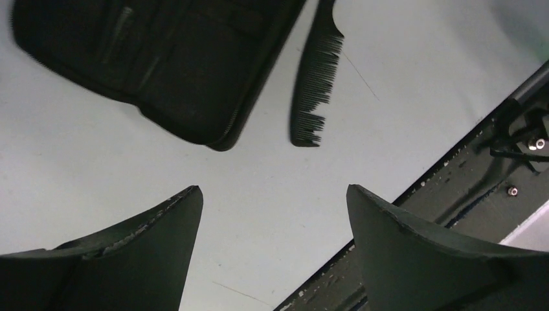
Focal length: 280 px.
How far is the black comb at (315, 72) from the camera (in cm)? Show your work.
True size ≈ 3.6 cm
Opposite edges: (299, 69), (334, 77)
Apparent size = √((334 - 299)² + (77 - 69)²) = 36 px
Depth = focal length × true size / apparent size = 280 × 3.6 / 36 = 28.0 cm
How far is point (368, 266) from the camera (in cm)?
11.5
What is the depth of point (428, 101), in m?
0.287
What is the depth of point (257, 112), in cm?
27.5
